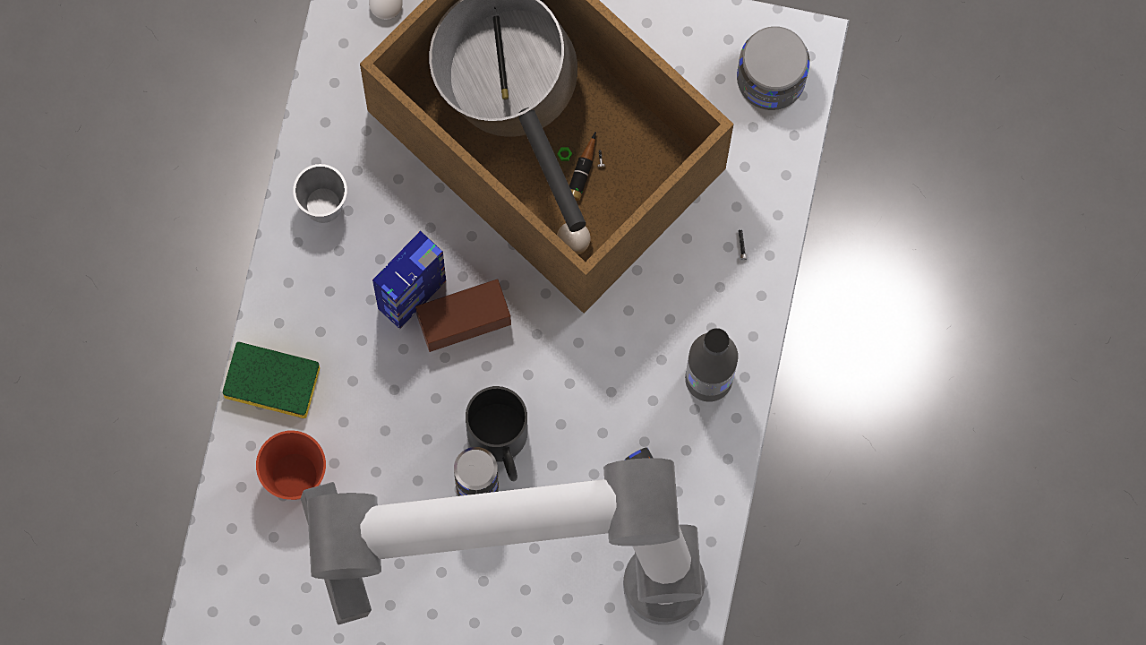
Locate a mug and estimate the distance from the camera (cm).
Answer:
[498, 425], 498.5 cm

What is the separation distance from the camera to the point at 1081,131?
583.4cm

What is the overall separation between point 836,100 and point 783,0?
17.0cm

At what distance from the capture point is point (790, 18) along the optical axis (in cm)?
510.2

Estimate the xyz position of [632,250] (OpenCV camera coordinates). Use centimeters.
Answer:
(7.4, -8.9, 495.1)

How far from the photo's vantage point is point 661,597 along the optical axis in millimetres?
4761

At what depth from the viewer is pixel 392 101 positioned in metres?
4.887

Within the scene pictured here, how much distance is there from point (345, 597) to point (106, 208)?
1.471 metres

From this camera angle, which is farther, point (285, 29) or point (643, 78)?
point (285, 29)

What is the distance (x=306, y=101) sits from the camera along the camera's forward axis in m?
5.075

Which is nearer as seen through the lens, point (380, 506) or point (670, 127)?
point (380, 506)

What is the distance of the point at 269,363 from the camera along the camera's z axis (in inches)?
195.83

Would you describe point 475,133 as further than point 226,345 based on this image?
No

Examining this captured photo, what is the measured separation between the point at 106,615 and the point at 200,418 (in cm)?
31.2

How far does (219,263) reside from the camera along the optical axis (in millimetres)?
5783

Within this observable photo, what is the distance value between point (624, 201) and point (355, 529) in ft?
2.834

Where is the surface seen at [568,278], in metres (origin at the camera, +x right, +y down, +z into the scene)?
(-0.005, -0.054, 4.907)

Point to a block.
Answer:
(463, 315)

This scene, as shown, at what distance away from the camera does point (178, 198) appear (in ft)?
19.038
